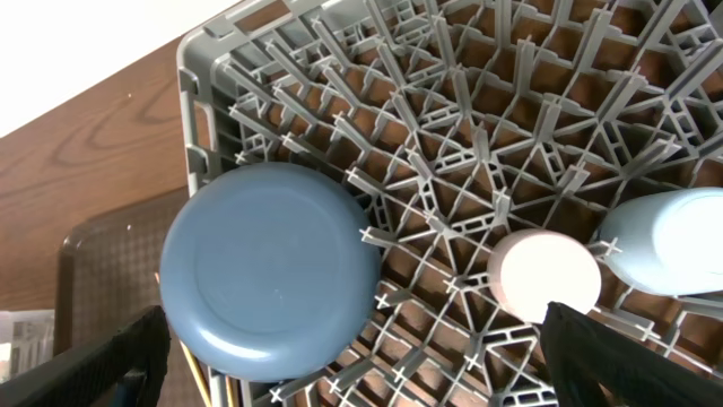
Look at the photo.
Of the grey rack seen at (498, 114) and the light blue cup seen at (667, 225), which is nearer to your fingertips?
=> The light blue cup is nearer.
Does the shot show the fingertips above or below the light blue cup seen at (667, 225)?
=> In the shot, the fingertips are below the light blue cup seen at (667, 225).
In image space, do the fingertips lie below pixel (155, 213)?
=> Yes.
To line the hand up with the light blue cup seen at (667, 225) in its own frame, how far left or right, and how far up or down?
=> It's 17.9 cm right and 2.9 cm down.
